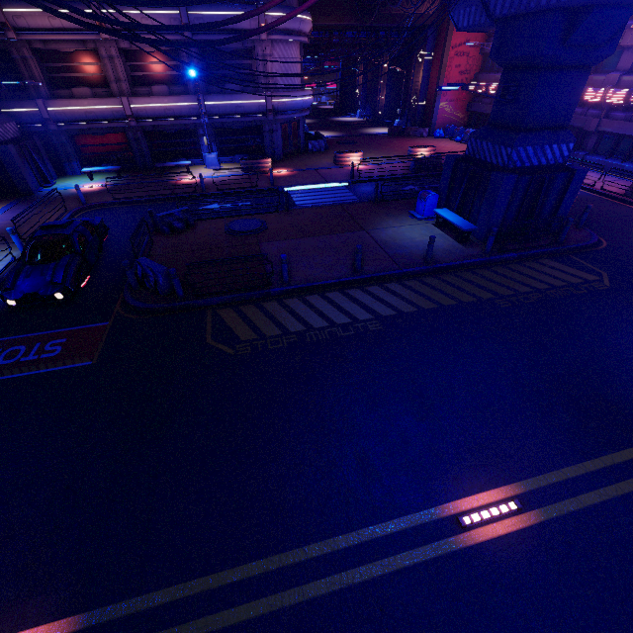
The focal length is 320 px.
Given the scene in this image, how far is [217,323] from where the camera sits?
9.86m

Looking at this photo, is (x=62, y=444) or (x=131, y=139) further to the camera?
(x=131, y=139)

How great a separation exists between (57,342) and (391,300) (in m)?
10.3

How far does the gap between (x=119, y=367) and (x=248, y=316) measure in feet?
12.4

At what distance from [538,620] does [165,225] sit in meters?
16.7

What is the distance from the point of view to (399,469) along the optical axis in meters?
6.21

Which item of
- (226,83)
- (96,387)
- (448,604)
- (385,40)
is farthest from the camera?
(385,40)

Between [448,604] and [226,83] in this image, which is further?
[226,83]

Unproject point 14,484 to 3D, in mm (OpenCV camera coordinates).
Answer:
(-5818, 3228, 6094)

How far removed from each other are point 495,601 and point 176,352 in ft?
27.6

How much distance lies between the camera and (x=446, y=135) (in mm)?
33812

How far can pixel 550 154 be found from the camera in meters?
12.7

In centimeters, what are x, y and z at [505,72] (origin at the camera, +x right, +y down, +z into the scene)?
(738, -950, 1234)

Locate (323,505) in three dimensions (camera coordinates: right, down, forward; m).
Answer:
(0.13, 3.42, 5.71)

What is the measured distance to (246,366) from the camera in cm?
842

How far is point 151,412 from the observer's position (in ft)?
24.0

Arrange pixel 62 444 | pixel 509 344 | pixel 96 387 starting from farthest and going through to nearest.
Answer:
pixel 509 344 → pixel 96 387 → pixel 62 444

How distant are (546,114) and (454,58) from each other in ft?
86.1

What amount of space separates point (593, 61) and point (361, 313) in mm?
12134

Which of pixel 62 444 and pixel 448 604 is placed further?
pixel 62 444

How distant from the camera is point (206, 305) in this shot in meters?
10.6

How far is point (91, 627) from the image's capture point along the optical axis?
4.50 meters

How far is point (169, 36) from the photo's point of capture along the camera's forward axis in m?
20.4
